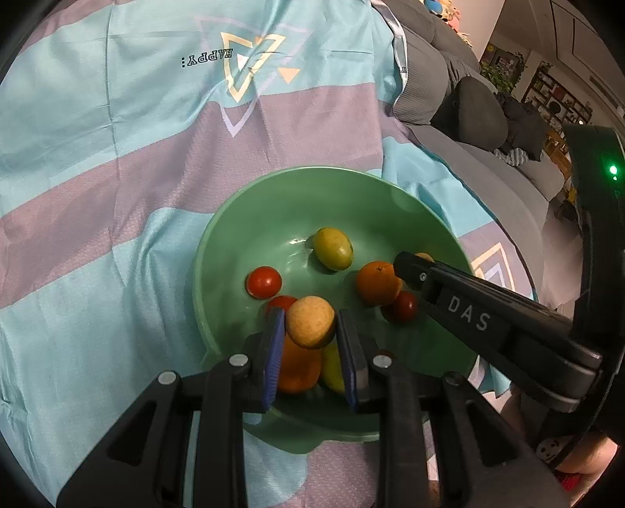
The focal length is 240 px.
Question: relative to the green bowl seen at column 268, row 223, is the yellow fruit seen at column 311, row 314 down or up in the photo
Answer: down

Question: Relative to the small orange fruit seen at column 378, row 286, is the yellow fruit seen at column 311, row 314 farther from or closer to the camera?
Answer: closer

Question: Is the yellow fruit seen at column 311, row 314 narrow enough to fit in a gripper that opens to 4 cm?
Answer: Yes

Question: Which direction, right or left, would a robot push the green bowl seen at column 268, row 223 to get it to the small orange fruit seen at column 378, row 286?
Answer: right

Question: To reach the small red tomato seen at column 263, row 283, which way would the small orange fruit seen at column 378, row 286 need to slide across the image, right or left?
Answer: left

